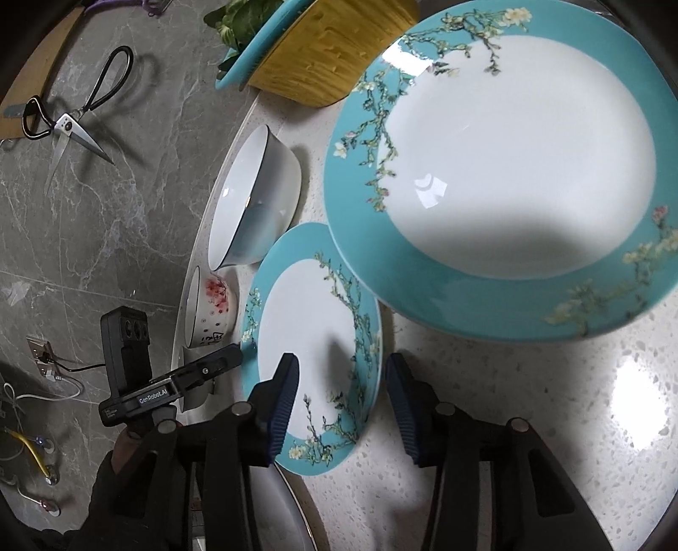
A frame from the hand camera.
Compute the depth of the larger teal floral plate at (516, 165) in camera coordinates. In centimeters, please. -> 9.3 centimeters
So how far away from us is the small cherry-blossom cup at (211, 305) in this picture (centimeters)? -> 28.7 centimeters
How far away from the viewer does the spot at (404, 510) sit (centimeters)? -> 10.2 centimeters
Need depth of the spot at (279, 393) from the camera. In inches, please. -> 3.6 inches
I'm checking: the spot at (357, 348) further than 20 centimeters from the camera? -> no
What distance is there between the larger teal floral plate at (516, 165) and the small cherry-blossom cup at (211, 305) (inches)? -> 12.5 inches
